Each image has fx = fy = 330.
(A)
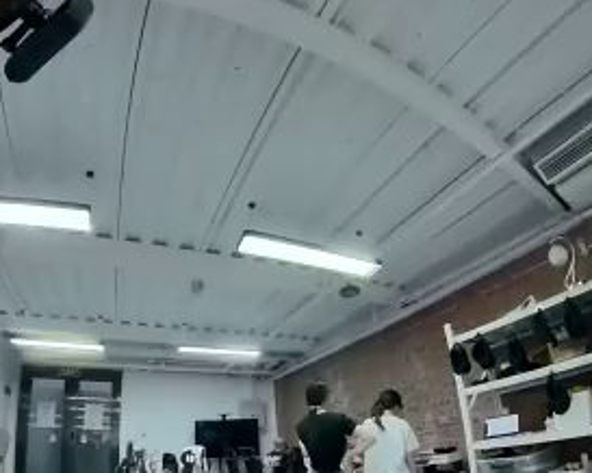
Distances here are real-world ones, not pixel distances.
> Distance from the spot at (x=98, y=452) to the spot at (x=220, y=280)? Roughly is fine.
12 ft
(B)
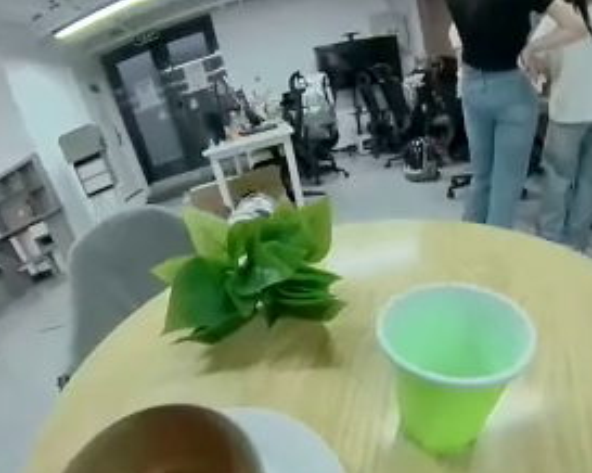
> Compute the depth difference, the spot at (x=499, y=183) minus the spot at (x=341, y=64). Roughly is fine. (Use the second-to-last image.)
3 ft
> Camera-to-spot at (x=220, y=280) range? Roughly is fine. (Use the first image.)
11 ft
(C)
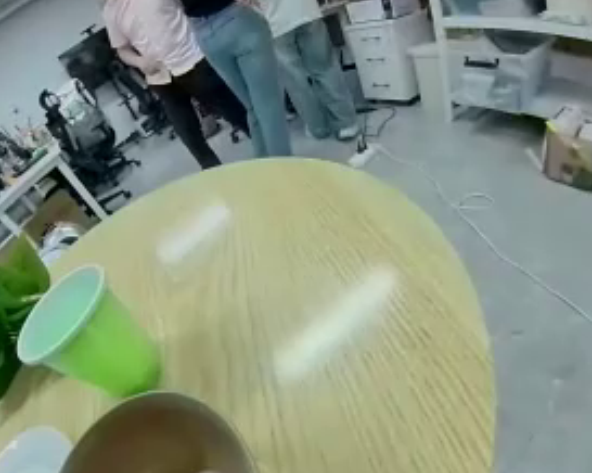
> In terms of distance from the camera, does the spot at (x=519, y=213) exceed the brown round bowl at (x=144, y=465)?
yes
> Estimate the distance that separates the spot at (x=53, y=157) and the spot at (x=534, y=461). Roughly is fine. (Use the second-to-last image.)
14 ft
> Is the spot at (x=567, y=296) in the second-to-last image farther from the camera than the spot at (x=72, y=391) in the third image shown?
yes
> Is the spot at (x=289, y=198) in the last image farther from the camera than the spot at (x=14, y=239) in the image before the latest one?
no
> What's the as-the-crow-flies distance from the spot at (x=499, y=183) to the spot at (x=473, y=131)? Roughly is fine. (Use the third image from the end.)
3 ft
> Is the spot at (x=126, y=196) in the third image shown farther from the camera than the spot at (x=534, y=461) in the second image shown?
yes
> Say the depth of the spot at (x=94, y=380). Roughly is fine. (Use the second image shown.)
1 ft
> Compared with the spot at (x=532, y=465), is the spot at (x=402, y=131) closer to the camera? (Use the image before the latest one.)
no
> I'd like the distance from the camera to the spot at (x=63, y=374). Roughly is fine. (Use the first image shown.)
15 ft
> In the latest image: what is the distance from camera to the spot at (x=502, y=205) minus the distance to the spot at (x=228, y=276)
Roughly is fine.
4 ft
